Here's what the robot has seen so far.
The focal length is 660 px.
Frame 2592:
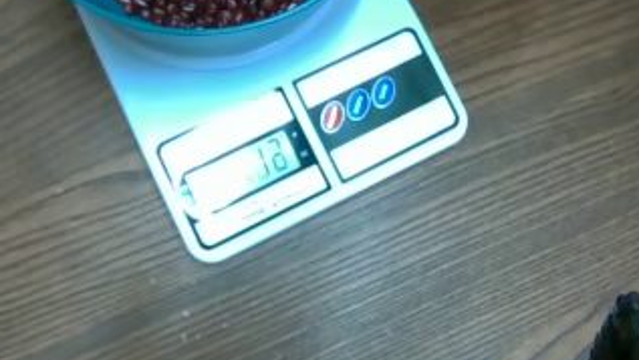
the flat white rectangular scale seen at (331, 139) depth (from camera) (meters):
0.320
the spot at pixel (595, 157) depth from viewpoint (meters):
0.347
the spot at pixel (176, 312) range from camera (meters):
0.321
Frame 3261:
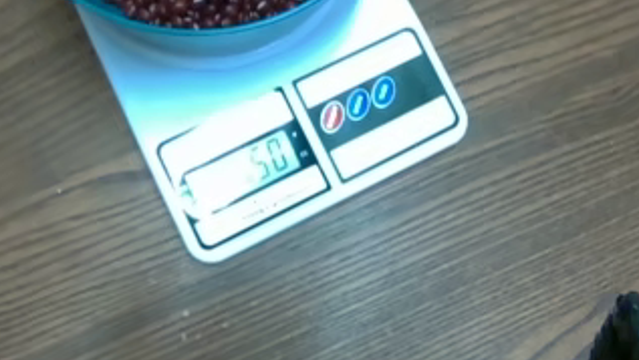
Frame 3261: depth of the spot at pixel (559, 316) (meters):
0.335
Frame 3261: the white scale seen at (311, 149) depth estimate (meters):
0.319
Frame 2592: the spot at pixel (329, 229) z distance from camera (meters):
0.331
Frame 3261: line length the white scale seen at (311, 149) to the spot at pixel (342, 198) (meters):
0.027
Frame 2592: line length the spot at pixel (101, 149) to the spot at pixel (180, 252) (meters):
0.066
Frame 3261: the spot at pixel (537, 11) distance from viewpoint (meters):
0.356
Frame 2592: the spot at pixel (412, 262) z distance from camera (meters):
0.332
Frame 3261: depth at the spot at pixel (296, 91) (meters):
0.318
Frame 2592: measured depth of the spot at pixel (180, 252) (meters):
0.325
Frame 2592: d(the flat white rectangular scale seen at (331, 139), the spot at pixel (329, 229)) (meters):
0.046
